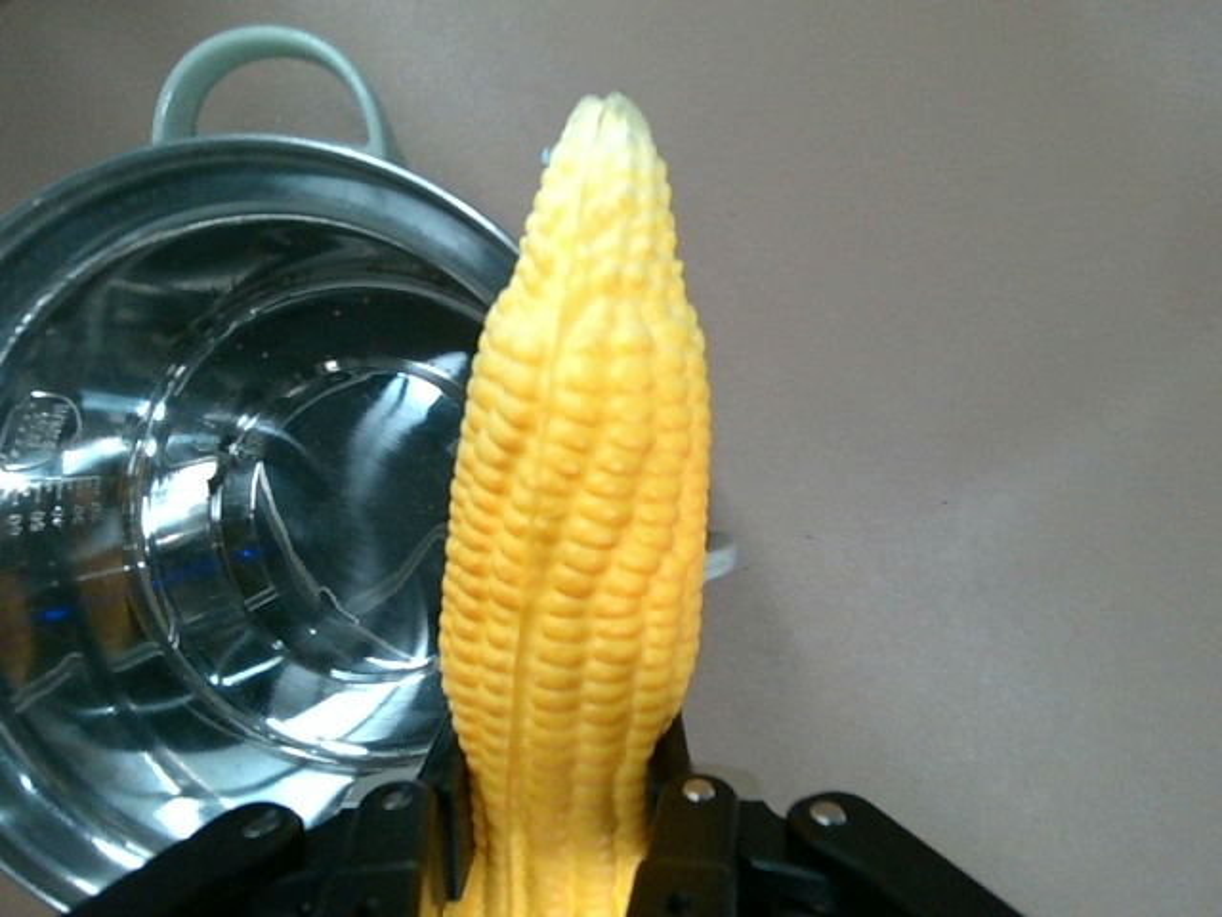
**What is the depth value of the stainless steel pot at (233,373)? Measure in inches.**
11.4 in

